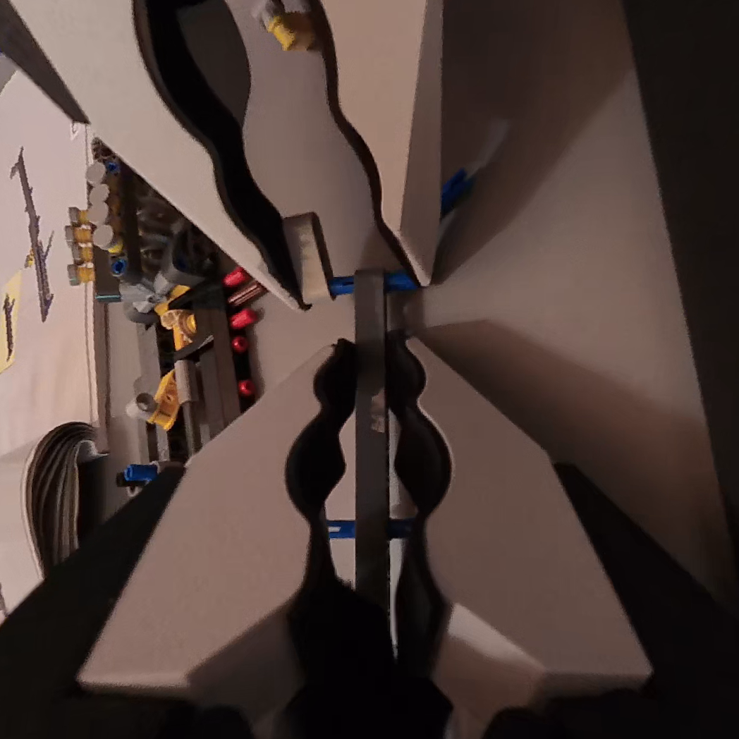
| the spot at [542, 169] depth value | 14 cm |
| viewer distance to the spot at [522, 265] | 13 cm |
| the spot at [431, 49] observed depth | 11 cm |
